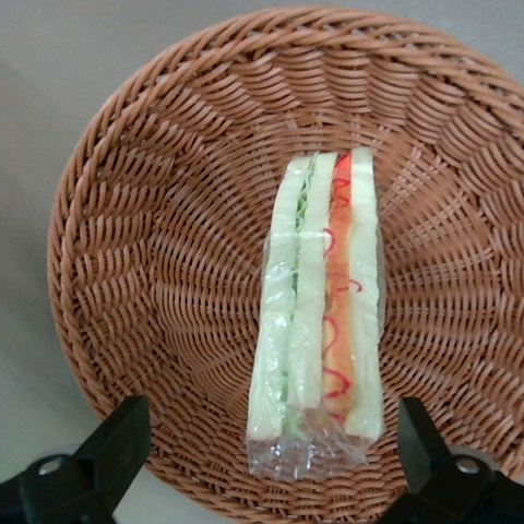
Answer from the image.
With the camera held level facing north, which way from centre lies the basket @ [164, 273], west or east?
west
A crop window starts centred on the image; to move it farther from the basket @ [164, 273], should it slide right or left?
right
